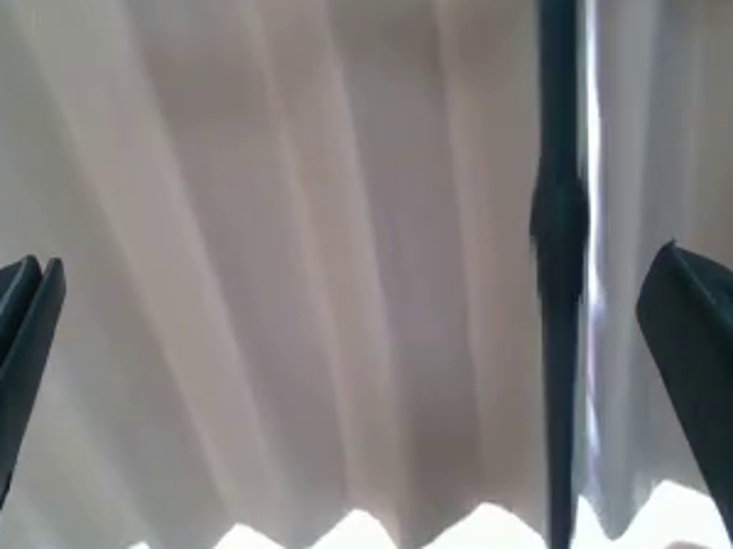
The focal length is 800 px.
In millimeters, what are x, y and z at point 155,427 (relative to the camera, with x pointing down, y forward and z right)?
(178, 894, -244)

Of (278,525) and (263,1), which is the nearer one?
(263,1)

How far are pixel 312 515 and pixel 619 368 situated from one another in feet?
1.369

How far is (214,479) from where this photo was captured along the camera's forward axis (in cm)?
95.6

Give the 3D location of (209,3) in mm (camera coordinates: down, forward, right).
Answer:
(-204, 598, -119)

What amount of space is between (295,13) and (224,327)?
1.080 ft

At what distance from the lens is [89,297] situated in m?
0.770

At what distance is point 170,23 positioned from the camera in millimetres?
606

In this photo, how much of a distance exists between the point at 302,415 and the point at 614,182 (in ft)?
1.336

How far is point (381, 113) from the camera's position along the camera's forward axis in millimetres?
662

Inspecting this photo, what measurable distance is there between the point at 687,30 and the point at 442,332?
34.6cm

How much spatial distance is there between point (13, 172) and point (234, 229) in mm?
201

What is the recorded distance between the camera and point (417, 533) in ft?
3.419

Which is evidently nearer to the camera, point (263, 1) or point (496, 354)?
point (263, 1)

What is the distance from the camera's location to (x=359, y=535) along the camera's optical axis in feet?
3.425

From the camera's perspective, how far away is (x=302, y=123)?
664 millimetres

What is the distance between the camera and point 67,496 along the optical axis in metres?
0.972

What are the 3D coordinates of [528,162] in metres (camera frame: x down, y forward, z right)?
(-0.094, 0.696, 0.136)

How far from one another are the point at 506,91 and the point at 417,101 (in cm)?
7.0

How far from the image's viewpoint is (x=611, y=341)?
2.936 feet
